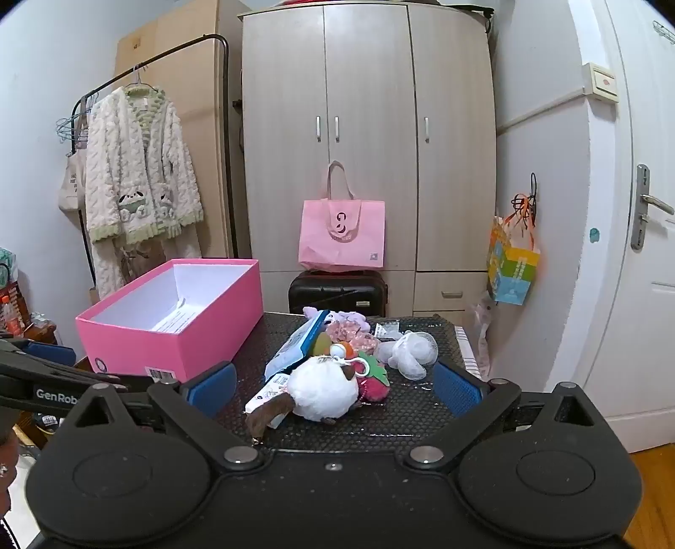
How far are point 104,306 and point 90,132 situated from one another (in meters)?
0.886

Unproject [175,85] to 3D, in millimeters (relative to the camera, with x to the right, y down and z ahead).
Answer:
(-772, -1017, 1155)

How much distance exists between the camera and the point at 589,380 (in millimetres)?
680

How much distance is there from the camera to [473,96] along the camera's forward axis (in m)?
1.011

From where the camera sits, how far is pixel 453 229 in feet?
4.039

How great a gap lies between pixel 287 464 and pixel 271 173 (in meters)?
1.279

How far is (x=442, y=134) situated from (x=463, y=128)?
0.098 metres

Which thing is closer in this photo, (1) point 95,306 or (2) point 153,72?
(1) point 95,306

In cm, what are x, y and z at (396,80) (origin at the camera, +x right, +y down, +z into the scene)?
(25.2, -84.3, 102.1)

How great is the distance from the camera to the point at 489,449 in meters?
0.054

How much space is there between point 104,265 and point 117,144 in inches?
17.92

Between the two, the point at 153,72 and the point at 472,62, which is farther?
the point at 153,72

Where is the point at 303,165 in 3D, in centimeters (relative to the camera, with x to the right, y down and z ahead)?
(-11.5, -50.8, 118.0)

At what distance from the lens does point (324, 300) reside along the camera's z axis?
3.743 feet

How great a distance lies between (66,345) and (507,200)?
2204mm

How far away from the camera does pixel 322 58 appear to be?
1004mm

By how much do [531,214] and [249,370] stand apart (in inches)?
36.27

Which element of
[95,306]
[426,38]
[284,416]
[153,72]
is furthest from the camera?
[153,72]

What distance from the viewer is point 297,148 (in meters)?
1.157

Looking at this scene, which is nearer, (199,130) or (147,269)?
(199,130)

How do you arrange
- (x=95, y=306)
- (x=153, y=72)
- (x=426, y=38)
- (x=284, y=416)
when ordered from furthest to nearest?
(x=153, y=72) > (x=426, y=38) > (x=95, y=306) > (x=284, y=416)

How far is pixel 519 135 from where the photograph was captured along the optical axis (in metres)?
0.913

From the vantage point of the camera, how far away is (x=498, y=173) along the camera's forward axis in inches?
45.82
